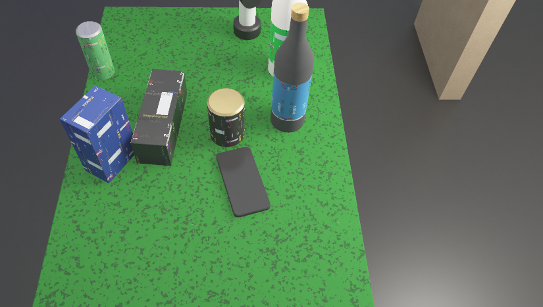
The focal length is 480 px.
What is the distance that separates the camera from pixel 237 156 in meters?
0.99

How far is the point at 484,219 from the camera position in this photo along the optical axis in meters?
1.68

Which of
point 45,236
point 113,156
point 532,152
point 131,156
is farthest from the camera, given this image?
point 532,152

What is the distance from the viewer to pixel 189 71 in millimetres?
1131

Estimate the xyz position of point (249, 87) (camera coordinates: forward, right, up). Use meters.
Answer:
(1.111, -0.052, 0.154)

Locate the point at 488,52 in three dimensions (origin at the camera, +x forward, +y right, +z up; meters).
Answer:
(2.183, 0.992, 0.464)

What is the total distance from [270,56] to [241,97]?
7.74 inches

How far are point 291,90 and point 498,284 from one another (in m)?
1.08

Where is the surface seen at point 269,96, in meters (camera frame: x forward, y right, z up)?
(1.098, -0.005, 0.132)

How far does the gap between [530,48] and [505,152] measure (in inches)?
26.46

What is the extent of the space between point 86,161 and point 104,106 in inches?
5.31

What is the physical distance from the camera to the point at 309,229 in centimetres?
90.8

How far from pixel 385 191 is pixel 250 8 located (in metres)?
0.89

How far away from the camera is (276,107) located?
98.9 cm

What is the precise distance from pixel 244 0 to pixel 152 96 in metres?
0.32

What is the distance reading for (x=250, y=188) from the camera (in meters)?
0.94

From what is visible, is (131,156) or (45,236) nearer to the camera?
(131,156)

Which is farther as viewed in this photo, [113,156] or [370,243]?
[370,243]

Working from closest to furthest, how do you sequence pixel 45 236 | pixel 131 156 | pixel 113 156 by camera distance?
pixel 113 156, pixel 131 156, pixel 45 236

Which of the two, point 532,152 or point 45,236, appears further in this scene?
point 532,152

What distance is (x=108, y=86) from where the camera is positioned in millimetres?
1093

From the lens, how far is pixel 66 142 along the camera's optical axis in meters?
1.78

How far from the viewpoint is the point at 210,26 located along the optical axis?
1.23 m
